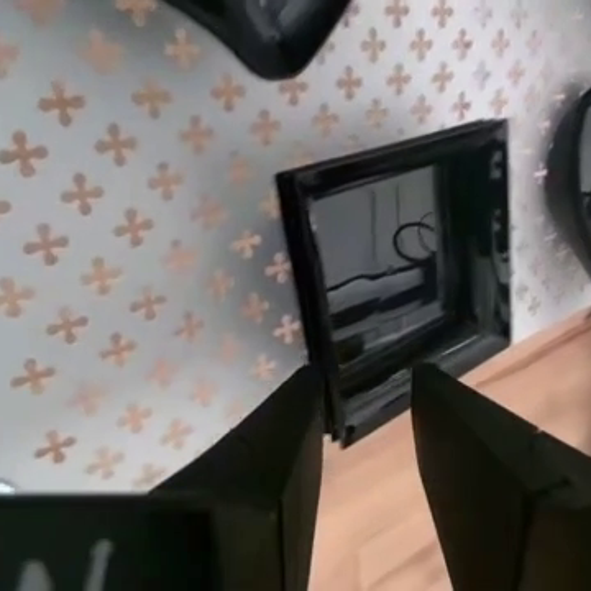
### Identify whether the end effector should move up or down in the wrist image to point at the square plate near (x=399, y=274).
up

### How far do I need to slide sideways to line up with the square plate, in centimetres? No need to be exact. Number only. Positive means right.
+1

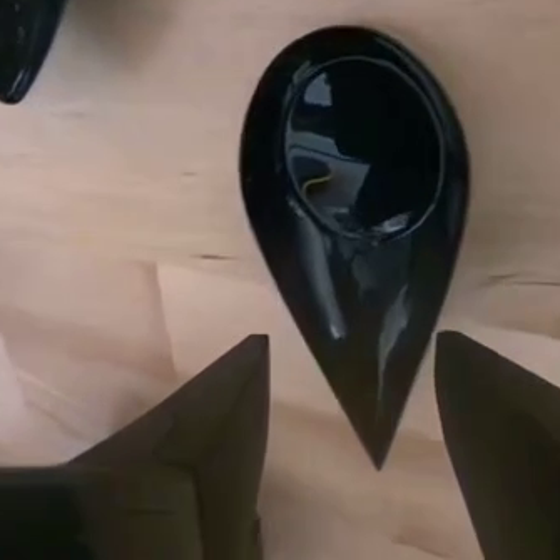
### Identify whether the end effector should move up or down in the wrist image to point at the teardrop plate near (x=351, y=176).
up

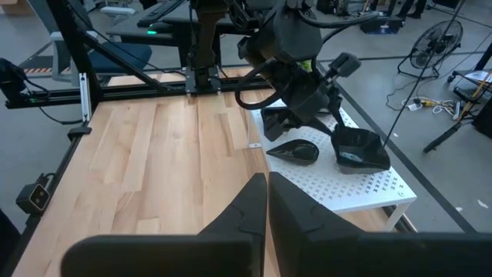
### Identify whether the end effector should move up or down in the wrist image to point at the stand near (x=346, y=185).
down

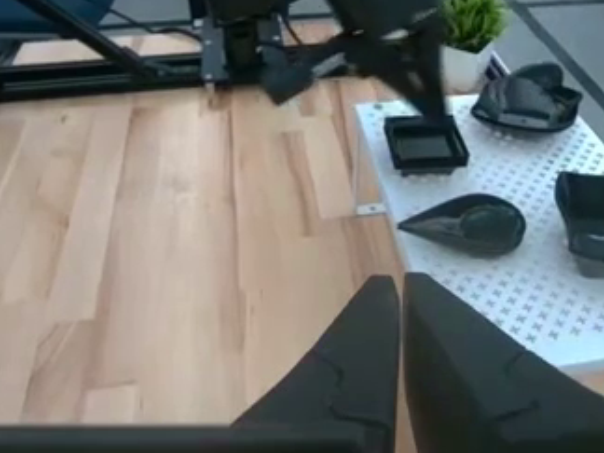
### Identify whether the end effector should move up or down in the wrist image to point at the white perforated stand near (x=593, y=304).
down

